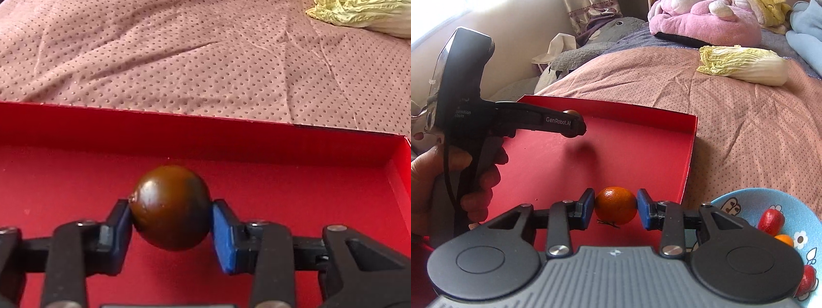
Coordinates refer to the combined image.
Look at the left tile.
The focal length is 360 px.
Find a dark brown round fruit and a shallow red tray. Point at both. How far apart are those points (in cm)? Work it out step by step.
Dark brown round fruit: at (169, 206), depth: about 13.5 cm
Shallow red tray: at (76, 122), depth: about 20.2 cm
Difference in the image plane: about 6.2 cm
Depth difference = 20.2 - 13.5 = 6.7 cm
Distance = sqrt(difference in the image plane^2 + depth difference^2) = sqrt(6.2^2 + 6.7^2) = 9.1 cm
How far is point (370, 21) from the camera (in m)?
0.352
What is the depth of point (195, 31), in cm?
31.6
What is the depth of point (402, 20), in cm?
33.8
